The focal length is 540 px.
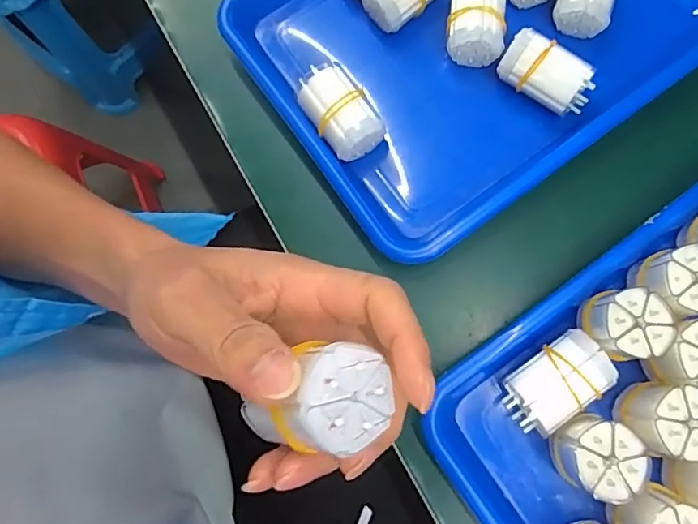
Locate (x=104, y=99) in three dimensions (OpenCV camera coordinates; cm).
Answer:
(-53.9, -36.6, 122.7)

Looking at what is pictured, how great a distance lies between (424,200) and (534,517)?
0.21 metres

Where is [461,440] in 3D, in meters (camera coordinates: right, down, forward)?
(0.071, 0.109, 0.336)

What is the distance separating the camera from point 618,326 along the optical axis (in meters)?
0.29

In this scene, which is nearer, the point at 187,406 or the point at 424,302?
the point at 424,302

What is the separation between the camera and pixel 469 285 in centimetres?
36.5

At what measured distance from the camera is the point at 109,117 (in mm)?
1272

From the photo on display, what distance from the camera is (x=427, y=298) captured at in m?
0.37

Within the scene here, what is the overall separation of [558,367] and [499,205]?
0.11 meters

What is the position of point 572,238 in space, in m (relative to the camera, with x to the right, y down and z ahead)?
(0.155, -0.016, 0.359)

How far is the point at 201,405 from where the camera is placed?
45.4 centimetres

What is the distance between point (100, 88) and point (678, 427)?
4.130 ft

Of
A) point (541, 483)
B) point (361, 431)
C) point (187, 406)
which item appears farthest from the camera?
point (187, 406)

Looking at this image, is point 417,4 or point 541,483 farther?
point 417,4

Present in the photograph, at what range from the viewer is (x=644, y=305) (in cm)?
28.9

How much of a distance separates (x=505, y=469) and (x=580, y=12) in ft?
1.01

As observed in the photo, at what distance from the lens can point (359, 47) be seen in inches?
15.72

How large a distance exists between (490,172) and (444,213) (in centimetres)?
4.5

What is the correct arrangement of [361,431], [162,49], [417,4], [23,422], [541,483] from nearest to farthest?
[361,431]
[23,422]
[541,483]
[417,4]
[162,49]

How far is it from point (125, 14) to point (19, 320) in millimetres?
1180

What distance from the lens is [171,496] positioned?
0.42 meters

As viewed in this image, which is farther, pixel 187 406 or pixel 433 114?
pixel 187 406

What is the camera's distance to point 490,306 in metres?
0.36
